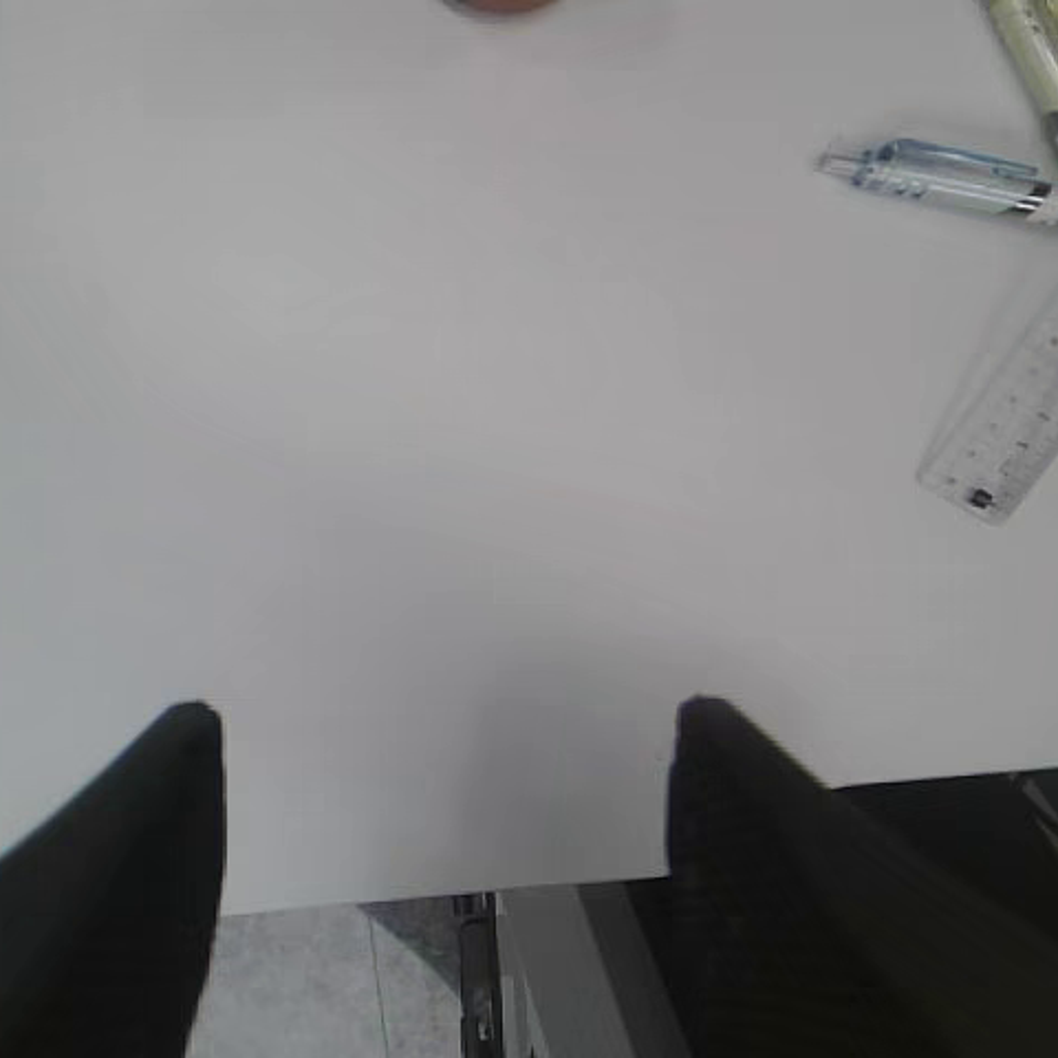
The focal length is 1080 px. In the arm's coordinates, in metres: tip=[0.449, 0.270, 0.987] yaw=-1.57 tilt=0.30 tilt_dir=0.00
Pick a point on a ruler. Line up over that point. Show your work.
Ruler: at (1037, 402)
Going straight down, the gripper lands at: (435, 544)
Offset right in the picture ≈ 0.182 m
Offset up in the picture ≈ 0.047 m
Picture right, in the arm's axes = (cos(yaw), sin(yaw)) = (cos(-1.57), sin(-1.57)) = (0.001, -1.000)
Picture up, in the arm's axes = (-sin(yaw), cos(yaw)) = (1.000, 0.001)
Move = offset right × picture right + offset up × picture up = 0.182 × (0.001, -1.000) + 0.047 × (1.000, 0.001) = (0.047, -0.182) m
New position = tip + move = (0.449, 0.270) + (0.047, -0.182) = (0.496, 0.088) m
Distance to move = √(0.047² + (-0.182)²) = 0.188 m
Lined up to begin with (within 0.02 m)? 0.188 ≥ 0.02, so no
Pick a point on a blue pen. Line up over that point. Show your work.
Blue pen: at (955, 179)
Going straight down, the gripper lands at: (435, 544)
Offset right in the picture ≈ 0.153 m
Offset up in the picture ≈ 0.113 m
Picture right, in the arm's axes = (cos(yaw), sin(yaw)) = (cos(-1.57), sin(-1.57)) = (0.001, -1.000)
Picture up, in the arm's axes = (-sin(yaw), cos(yaw)) = (1.000, 0.001)
Move = offset right × picture right + offset up × picture up = 0.153 × (0.001, -1.000) + 0.113 × (1.000, 0.001) = (0.113, -0.153) m
New position = tip + move = (0.449, 0.270) + (0.113, -0.153) = (0.562, 0.117) m
Distance to move = √(0.113² + (-0.153)²) = 0.190 m
Lined up to begin with (within 0.02 m)? 0.190 ≥ 0.02, so no
